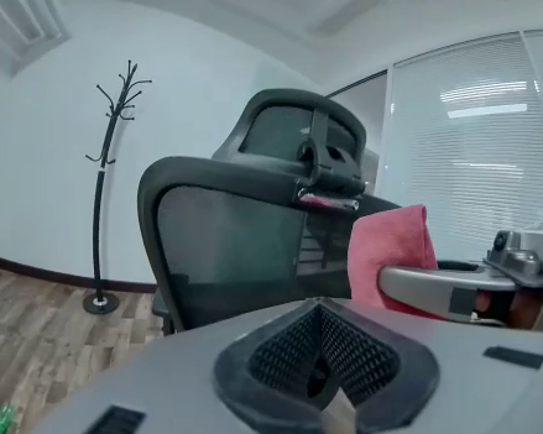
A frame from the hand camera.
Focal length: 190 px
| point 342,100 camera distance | 1.743 metres. |
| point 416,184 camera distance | 0.975 metres. |
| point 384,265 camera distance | 0.133 metres. |
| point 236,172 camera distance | 0.231 metres. |
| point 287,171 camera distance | 0.264 metres. |
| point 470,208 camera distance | 0.664 metres. |
